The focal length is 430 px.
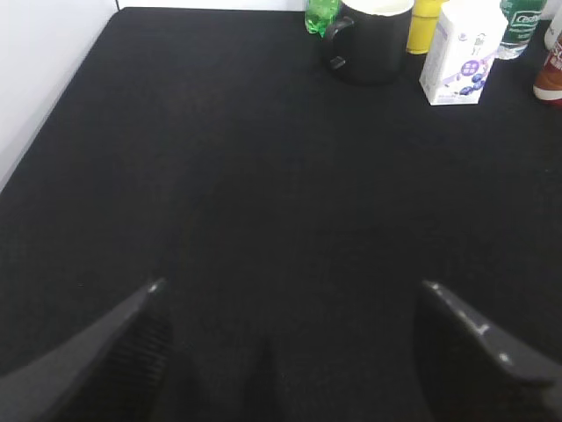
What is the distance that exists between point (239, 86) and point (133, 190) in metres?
0.18

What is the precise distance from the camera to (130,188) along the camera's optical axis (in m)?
0.38

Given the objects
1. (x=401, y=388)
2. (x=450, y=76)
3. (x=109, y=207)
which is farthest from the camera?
(x=450, y=76)

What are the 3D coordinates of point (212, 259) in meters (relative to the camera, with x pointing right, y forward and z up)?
(-0.053, 0.335, -0.049)

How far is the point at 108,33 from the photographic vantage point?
56.4 cm

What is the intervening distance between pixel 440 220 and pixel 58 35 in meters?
0.46

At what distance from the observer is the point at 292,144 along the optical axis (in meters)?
0.43

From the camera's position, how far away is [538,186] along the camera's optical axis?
0.40 m

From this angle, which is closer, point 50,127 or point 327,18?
point 50,127

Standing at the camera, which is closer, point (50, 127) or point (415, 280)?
point (415, 280)

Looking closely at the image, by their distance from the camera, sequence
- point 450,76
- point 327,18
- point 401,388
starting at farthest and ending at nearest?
1. point 327,18
2. point 450,76
3. point 401,388

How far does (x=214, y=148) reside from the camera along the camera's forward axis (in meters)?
0.42

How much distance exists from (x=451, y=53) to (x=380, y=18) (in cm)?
8.1

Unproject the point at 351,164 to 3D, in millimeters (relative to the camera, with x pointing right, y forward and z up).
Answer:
(67, 410, 30)

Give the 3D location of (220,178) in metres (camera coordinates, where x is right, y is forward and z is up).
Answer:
(-0.055, 0.394, 0.017)

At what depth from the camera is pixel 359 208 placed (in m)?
0.37

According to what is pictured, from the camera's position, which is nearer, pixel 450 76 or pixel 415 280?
pixel 415 280

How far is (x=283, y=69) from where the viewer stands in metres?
0.52

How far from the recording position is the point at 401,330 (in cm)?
30.0

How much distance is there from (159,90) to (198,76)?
0.05m

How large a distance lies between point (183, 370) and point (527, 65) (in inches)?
20.87

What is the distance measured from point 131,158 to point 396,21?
0.31 m

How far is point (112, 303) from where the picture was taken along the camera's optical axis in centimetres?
30.7
